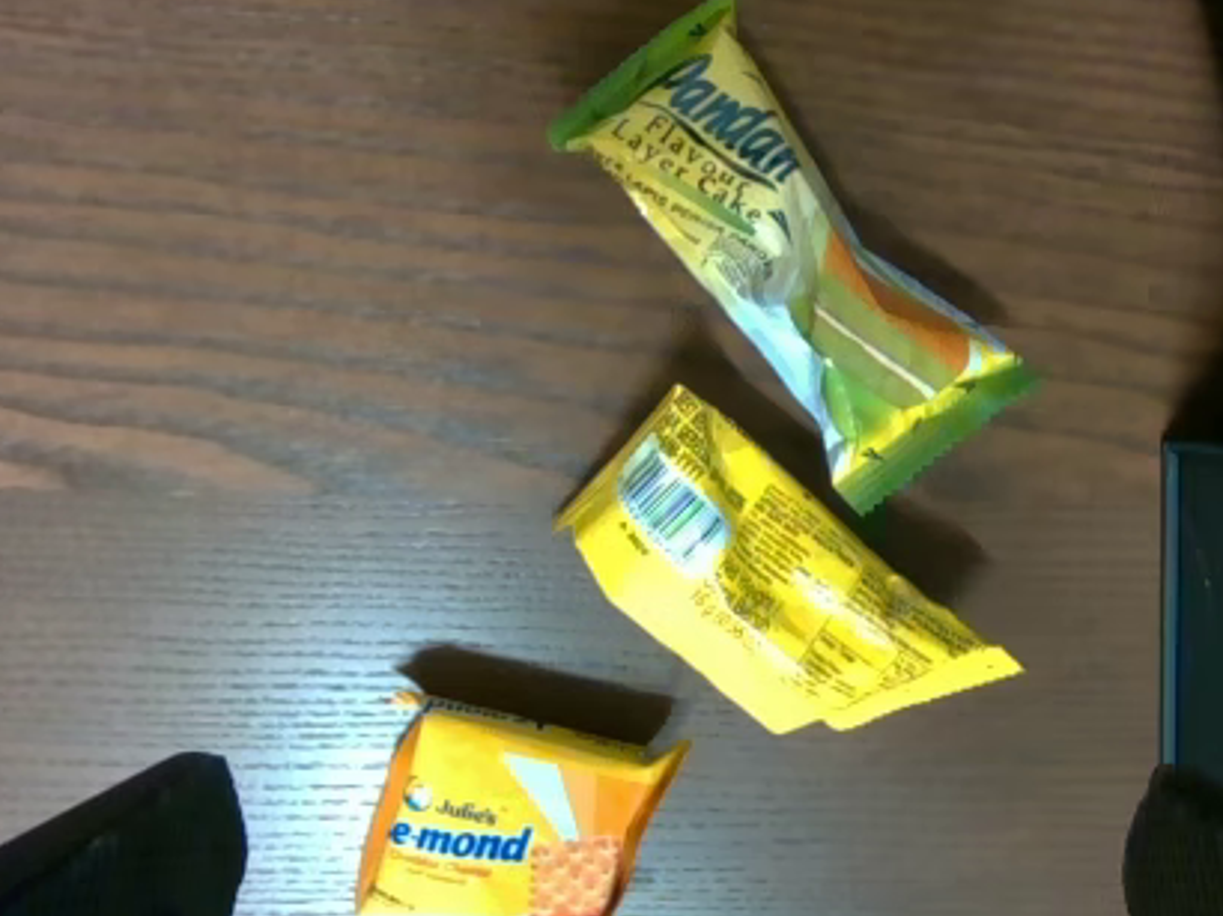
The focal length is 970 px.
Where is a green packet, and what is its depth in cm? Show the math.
Pixel: (893, 365)
Edge pixels: (633, 54), (942, 452)
Size in pixels = √((942 - 633)² + (452 - 54)²) = 504 px
Physical size ≈ 11.7 cm
Depth = focal length × physical size / size in pixels = 970 × 11.7 / 504 = 22.5 cm
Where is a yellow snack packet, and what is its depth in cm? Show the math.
Pixel: (720, 553)
Edge pixels: (611, 462), (904, 707)
Size in pixels = √((904 - 611)² + (707 - 462)²) = 382 px
Physical size ≈ 9.6 cm
Depth = focal length × physical size / size in pixels = 970 × 9.6 / 382 = 24.4 cm
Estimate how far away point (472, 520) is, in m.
0.249
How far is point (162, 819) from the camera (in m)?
0.082
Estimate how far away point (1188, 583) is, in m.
0.257
